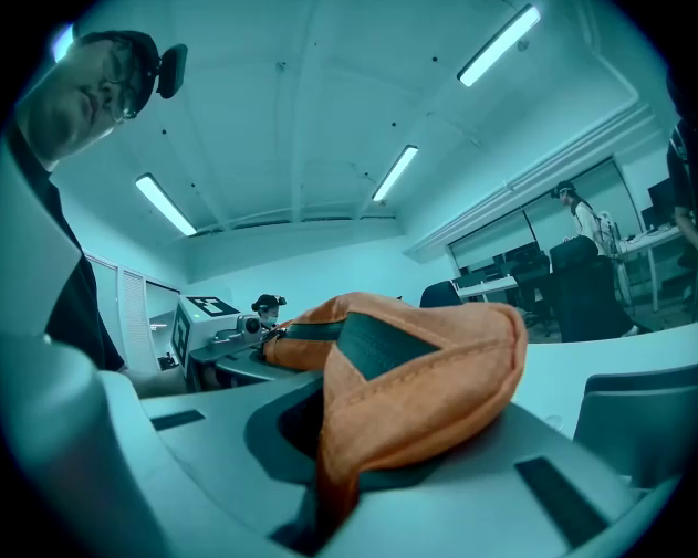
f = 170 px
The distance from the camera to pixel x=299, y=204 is 299 centimetres.
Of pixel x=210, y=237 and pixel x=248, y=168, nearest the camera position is pixel x=248, y=168.
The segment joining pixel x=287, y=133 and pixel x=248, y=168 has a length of 80 centimetres.
